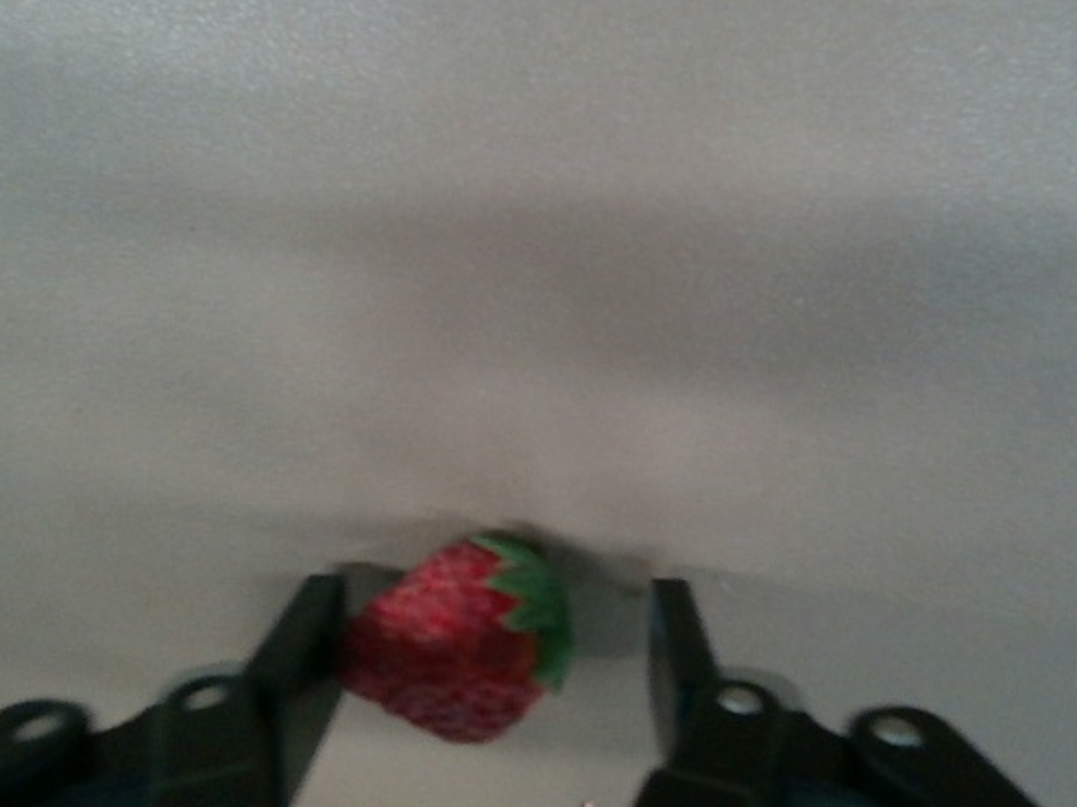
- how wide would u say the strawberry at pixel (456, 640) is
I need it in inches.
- About 1.4in.
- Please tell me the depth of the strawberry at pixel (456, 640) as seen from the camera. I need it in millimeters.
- About 136mm.
